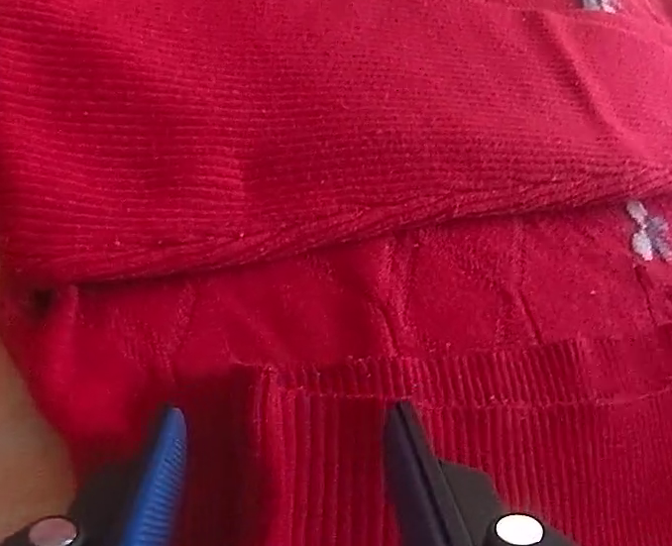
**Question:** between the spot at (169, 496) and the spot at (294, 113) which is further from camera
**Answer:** The spot at (294, 113)

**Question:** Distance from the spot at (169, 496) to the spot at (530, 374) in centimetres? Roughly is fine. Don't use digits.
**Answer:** Eleven centimetres

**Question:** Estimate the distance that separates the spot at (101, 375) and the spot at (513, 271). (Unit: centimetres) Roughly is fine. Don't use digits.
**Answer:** Thirteen centimetres

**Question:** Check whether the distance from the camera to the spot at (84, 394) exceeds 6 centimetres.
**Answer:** Yes

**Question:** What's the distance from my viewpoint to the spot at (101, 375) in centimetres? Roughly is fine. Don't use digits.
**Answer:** Thirteen centimetres

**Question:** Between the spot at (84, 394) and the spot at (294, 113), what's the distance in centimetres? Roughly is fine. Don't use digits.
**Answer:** Eleven centimetres

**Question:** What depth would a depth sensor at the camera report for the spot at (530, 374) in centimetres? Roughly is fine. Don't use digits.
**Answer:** Seventeen centimetres

